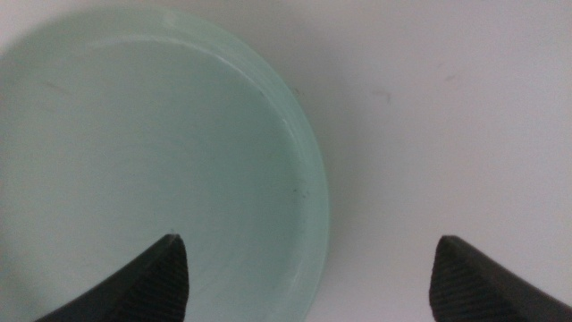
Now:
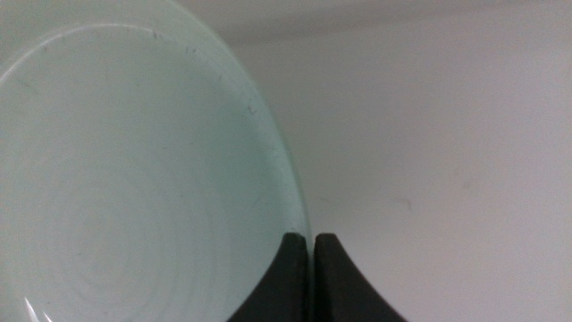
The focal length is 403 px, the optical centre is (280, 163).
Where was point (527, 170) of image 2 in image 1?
[498, 56]
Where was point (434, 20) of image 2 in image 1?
out of view
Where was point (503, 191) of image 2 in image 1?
[472, 77]
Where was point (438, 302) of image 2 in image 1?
[398, 188]
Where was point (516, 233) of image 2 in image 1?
[479, 120]
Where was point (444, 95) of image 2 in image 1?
out of view
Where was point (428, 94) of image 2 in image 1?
out of view
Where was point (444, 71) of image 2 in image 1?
out of view
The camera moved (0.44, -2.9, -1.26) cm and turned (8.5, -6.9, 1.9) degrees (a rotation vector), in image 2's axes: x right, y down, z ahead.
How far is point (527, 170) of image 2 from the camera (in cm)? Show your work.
In image 1: (498, 56)
Lens distortion: small
Corrected for the turn = (498, 56) rotated by (-8.5, 6.9, -1.9) degrees = (554, 104)
Shift in y = 104 - 170 = -66 px
Pixels from centre = 104 - 163 = -59 px
Depth = (focal length * move down - pixels from centre * move ahead) / shift = (403 * (-2.9) - (-59) * (-1.26)) / (-66) = (-1168.7 - 74.34) / (-66) = -1243.04 / (-66) = 18.8 cm
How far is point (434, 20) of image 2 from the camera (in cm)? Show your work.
In image 1: out of view, so can't triangulate
Depth: about 20.5 cm
